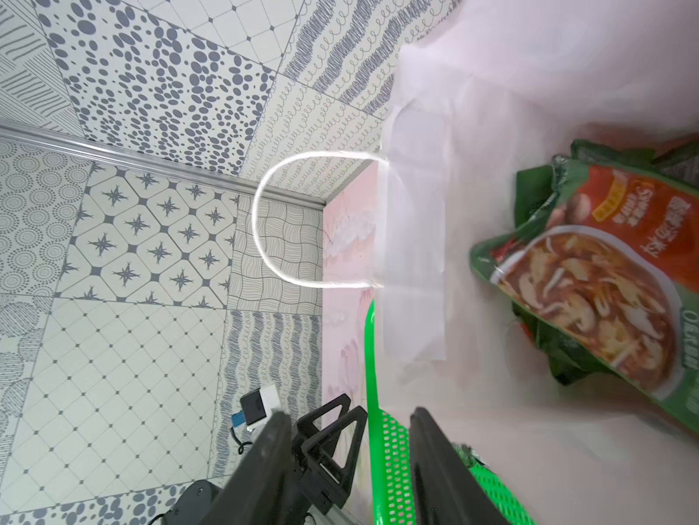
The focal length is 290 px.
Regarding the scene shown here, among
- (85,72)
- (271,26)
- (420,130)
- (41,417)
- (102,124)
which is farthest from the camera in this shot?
(102,124)

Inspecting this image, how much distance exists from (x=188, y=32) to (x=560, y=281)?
58.0cm

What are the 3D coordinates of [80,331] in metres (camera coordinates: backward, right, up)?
(-0.607, -0.563, -0.135)

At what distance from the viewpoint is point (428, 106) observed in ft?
0.611

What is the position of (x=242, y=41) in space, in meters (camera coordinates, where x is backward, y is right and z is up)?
(-0.462, -0.172, 0.330)

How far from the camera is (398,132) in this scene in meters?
0.185

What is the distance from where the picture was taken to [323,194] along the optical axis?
93.5cm

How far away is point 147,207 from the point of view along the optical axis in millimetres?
726

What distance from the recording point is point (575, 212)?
8.00 inches

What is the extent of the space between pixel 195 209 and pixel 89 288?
28.3 cm

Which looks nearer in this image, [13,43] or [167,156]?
[13,43]

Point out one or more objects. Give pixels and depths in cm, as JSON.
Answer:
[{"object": "red-and-green packet", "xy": [610, 295], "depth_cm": 19.3}]

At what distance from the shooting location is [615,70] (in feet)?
0.545

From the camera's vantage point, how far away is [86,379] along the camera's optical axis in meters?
0.595

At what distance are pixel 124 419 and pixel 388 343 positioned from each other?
0.713 metres

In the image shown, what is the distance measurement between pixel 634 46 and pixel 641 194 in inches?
3.38

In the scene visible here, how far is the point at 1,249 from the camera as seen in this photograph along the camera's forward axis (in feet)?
1.875

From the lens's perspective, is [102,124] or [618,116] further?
[102,124]
